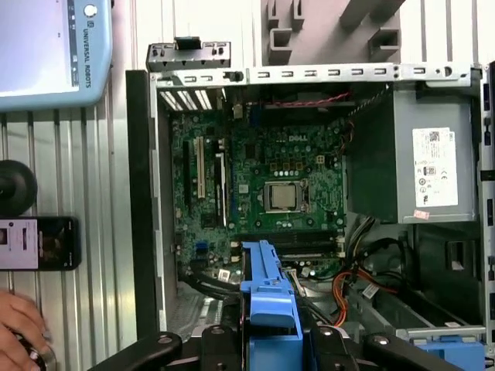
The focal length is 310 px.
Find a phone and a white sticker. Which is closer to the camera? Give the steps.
Phone: pixel (42, 243), depth ≈ 43.9 cm
White sticker: pixel (434, 143), depth ≈ 30.1 cm
Depths: 30.1 < 43.9
Closer to the camera: white sticker
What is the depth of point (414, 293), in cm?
40.8
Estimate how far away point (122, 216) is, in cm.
45.4
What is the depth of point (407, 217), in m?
0.301
